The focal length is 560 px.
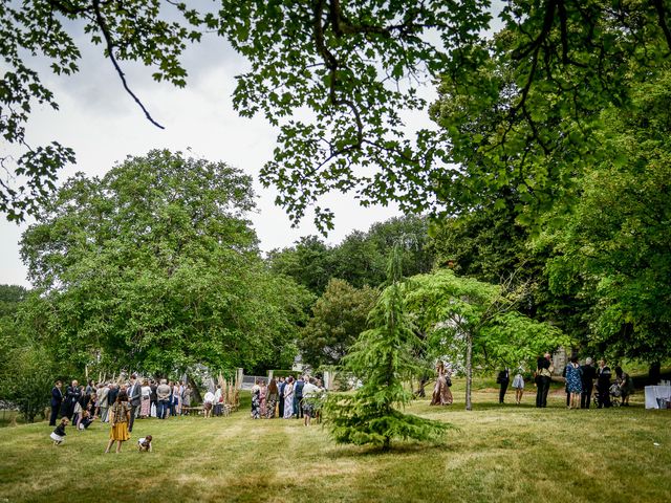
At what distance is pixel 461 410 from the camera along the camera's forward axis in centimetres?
2105

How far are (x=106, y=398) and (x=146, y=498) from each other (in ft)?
53.4

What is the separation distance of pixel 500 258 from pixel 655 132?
13894mm

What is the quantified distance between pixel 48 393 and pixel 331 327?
75.8 ft

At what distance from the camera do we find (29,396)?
134 ft

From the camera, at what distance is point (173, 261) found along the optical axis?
28844 mm

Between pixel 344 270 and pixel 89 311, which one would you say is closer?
pixel 89 311

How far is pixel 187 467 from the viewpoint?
11.9 m

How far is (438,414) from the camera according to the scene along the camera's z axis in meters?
19.7

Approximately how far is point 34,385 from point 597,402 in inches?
1490

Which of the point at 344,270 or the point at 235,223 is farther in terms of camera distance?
the point at 344,270

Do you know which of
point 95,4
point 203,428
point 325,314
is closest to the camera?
point 95,4

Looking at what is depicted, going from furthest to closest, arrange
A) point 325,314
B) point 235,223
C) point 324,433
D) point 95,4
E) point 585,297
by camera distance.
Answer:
point 325,314 > point 235,223 > point 585,297 > point 324,433 > point 95,4

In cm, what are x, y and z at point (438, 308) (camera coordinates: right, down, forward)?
(386, 214, 2080)

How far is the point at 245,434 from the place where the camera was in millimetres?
18641

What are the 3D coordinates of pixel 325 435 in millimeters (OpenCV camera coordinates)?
(-299, 5516, 16672)

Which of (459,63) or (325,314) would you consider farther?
(325,314)

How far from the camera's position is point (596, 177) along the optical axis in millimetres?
15633

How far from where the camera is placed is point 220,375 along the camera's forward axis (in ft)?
95.0

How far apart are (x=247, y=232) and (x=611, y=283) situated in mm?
18497

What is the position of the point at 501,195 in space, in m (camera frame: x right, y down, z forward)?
(2.77, -0.93, 9.27)

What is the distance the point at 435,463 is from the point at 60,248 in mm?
26532

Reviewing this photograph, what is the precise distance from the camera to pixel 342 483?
31.8 ft
